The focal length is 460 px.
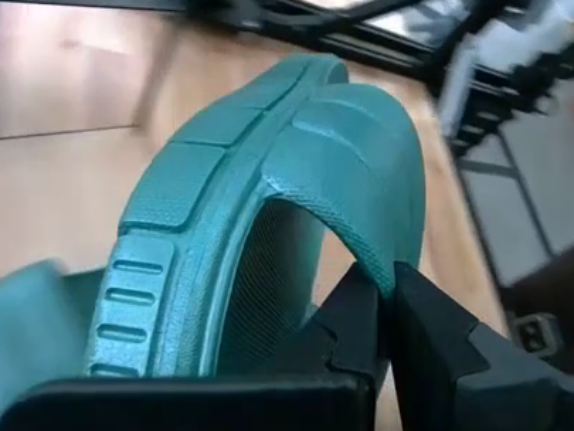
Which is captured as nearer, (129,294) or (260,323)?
(129,294)

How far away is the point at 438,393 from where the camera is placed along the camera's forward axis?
0.07 m

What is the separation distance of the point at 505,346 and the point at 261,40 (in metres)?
0.61

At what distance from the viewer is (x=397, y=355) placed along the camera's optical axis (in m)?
0.09

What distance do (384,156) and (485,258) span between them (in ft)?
1.83

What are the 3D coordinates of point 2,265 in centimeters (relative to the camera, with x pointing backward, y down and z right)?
(-32.8, 3.3, -18.5)

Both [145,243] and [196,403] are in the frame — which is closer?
[196,403]

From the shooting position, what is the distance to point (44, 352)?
10.49 inches

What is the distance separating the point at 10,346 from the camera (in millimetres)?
261

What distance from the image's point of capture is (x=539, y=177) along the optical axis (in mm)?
2488

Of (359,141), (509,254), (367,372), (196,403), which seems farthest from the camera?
(509,254)

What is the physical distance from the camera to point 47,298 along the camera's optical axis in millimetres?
278

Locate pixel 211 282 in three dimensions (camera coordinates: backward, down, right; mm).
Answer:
(-82, 12, -13)

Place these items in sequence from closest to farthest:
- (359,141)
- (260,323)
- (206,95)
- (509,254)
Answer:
1. (359,141)
2. (260,323)
3. (206,95)
4. (509,254)

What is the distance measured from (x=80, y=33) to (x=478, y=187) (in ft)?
6.71

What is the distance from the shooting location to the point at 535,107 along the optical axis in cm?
84.8

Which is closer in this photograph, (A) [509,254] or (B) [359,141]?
(B) [359,141]

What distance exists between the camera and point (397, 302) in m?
0.09

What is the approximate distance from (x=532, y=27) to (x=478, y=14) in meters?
2.11

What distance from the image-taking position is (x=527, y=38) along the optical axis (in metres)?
2.35

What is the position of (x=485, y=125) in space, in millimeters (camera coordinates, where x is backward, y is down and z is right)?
(-856, -177, 390)

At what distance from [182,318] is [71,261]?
0.30 metres

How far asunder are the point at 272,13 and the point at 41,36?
0.28 meters
